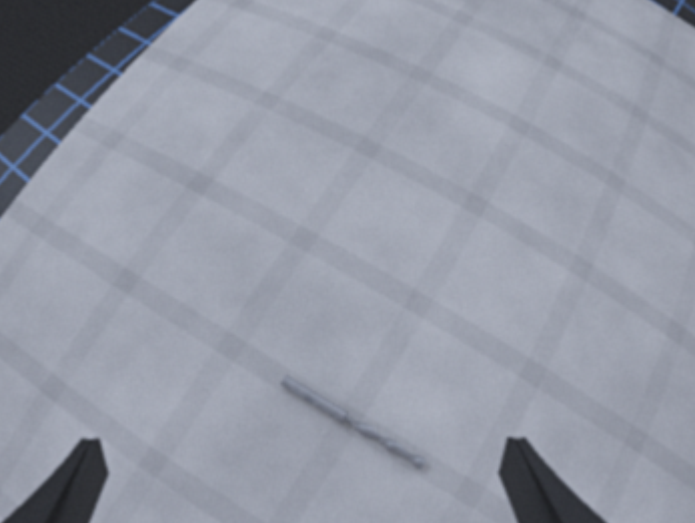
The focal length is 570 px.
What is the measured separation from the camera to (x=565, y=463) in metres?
0.181

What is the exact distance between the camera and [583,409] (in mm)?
189

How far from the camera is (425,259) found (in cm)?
20.9

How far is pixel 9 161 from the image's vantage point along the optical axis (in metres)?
0.225

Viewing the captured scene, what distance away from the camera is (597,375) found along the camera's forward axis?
0.637 ft

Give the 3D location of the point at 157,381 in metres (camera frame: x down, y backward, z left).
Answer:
(0.041, -0.187, 0.066)

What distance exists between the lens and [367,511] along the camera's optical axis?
0.565ft

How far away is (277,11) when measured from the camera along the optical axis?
0.260m

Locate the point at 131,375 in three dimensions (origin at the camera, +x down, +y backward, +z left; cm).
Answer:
(3.9, -18.7, 7.6)

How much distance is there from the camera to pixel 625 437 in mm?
185

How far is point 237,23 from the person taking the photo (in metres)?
0.256
